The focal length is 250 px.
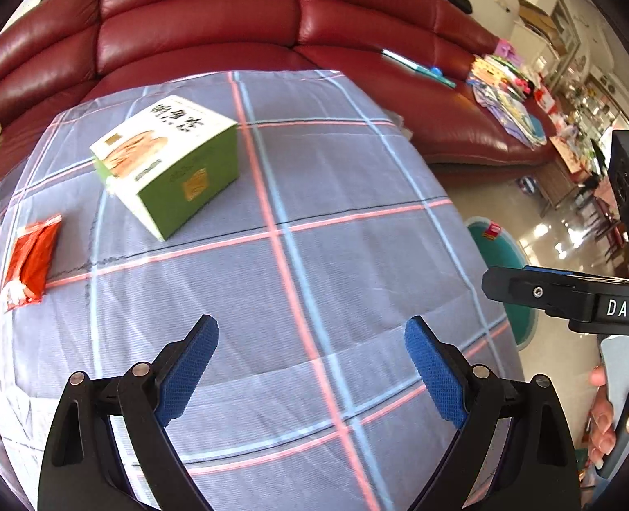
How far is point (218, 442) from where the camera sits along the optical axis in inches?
4.87

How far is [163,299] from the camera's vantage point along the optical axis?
159 millimetres

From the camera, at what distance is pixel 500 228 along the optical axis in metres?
0.370

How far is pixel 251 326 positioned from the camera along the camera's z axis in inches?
6.58

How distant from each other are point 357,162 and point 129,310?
26.8cm

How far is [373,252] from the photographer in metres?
0.217

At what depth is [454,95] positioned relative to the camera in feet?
2.277

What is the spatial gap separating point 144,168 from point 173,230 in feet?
0.200

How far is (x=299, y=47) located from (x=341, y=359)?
97.5 centimetres

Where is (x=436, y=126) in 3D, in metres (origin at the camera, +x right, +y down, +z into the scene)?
(0.327, -0.343, 0.551)

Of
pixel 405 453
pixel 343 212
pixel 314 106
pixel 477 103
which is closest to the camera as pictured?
pixel 405 453

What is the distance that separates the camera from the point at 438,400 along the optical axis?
0.236ft

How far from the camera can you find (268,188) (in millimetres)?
225

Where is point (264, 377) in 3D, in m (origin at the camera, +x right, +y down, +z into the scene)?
(-0.033, 0.082, 0.153)

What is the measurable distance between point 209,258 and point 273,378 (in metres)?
0.101

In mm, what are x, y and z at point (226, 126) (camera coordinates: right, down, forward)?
(-66, -99, 165)

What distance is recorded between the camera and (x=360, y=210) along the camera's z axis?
0.236 meters

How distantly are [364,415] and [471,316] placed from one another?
0.467 ft

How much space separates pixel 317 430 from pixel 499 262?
1.513 feet

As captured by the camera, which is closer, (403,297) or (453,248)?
(403,297)

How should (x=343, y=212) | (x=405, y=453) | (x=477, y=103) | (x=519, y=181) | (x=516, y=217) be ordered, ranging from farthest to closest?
(x=519, y=181)
(x=516, y=217)
(x=477, y=103)
(x=343, y=212)
(x=405, y=453)

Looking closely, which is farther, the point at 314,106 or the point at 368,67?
the point at 368,67

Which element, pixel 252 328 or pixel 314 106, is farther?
pixel 314 106
